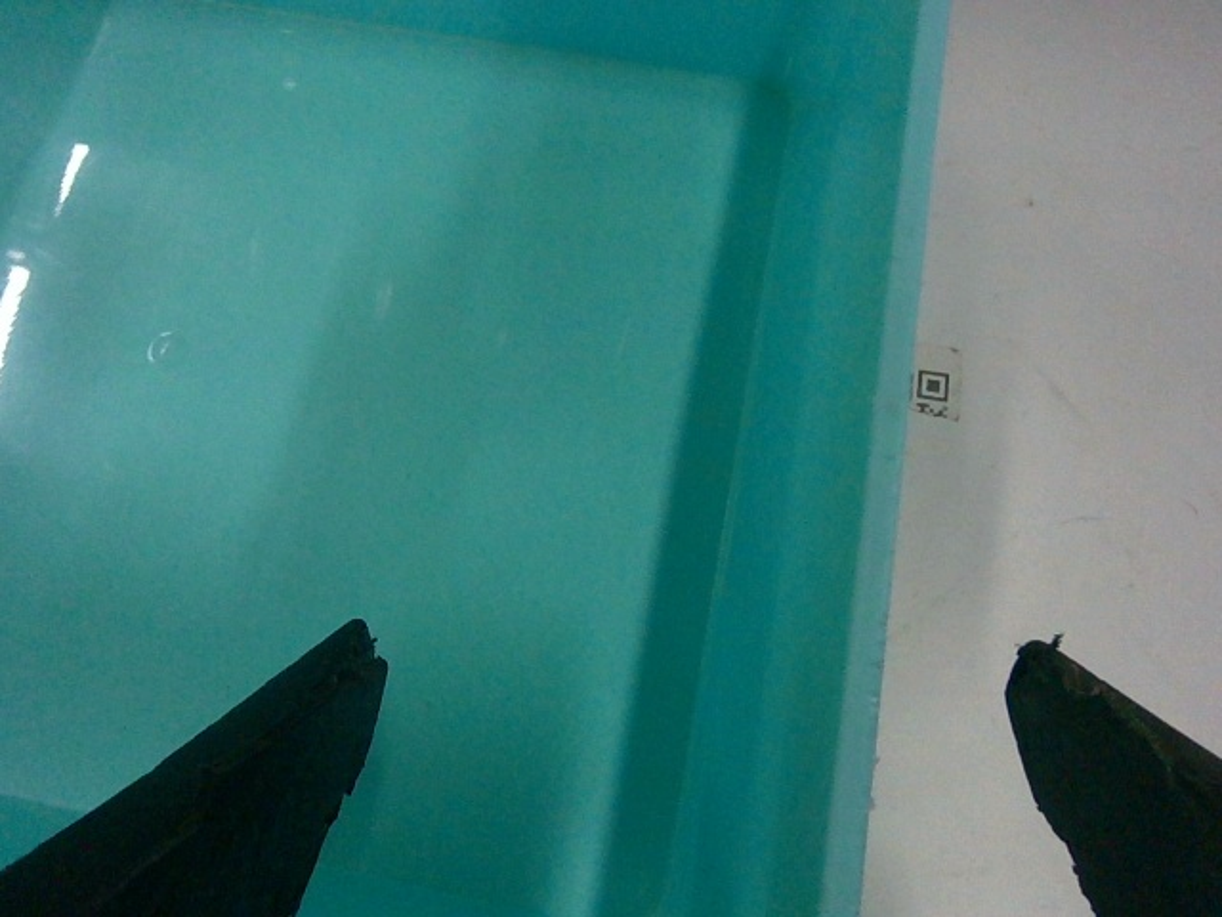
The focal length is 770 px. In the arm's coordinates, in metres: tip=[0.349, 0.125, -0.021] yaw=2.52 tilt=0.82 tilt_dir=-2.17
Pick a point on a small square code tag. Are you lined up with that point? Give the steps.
Small square code tag: at (934, 392)
Where the gripper would land if lowered straight down: (674, 671)
Gap right in the image: about 0.066 m
Gap up in the image: about 0.071 m
Image right, in the arm's axes = (cos(yaw), sin(yaw)) = (cos(2.52), sin(2.52)) = (-0.813, 0.582)
Image up, in the arm's axes = (-sin(yaw), cos(yaw)) = (-0.582, -0.813)
Move = gap right * image right + gap up * image up = 0.066 * (-0.813, 0.582) + 0.071 * (-0.582, -0.813) = (-0.095, -0.019) m
Goal = tip + move = (0.349, 0.125) + (-0.095, -0.019) = (0.254, 0.106) m
Distance to move = sqrt((-0.095)^2 + (-0.019)^2) = 0.097 m
Lined up (within 0.02 m)? 0.097 >= 0.02, so no
